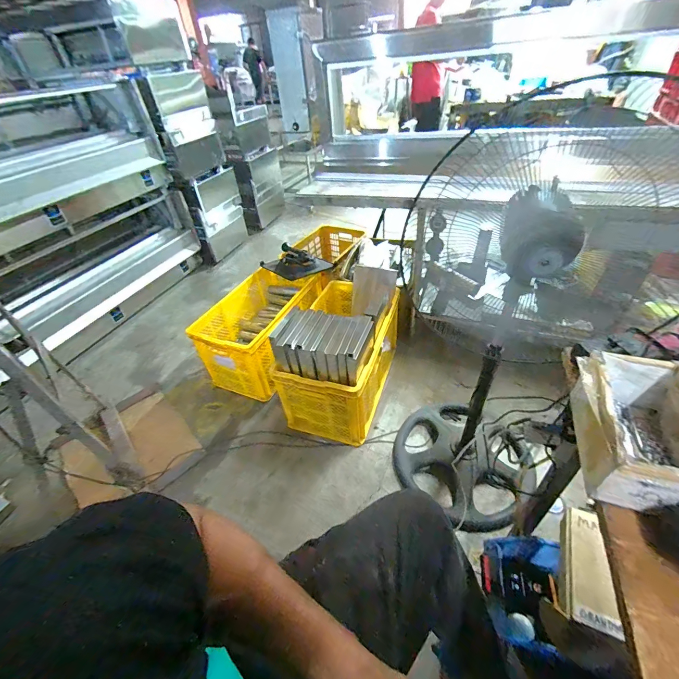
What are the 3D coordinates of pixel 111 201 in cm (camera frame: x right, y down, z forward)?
(-136.0, -82.1, 199.5)

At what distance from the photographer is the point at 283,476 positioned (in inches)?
49.61

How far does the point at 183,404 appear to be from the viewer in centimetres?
159.2

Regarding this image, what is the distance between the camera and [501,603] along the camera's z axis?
70.3cm

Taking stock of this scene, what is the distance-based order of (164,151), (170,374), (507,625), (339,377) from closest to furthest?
(507,625) → (339,377) → (170,374) → (164,151)

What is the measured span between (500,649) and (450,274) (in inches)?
59.08

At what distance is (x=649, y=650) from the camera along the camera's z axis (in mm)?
258

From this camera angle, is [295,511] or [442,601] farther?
[295,511]

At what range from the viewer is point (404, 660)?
0.455 m

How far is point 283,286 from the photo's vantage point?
6.627ft

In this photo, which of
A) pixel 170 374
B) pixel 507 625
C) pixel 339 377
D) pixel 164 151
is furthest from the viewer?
pixel 164 151

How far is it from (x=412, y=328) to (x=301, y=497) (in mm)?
954

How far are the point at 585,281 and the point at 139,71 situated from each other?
2598mm

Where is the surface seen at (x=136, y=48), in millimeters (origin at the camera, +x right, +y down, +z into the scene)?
(-1134, -1625, 1868)

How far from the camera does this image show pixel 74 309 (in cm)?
191.9

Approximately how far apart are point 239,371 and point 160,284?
4.672ft

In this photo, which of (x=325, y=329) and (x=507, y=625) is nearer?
(x=507, y=625)

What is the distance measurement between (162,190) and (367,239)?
147.5 cm

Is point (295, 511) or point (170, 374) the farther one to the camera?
point (170, 374)

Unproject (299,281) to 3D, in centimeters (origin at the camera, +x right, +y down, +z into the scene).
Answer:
(-20.8, -30.0, 174.7)

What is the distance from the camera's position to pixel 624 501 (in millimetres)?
326

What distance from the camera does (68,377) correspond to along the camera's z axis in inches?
70.26

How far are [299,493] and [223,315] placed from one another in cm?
93.0
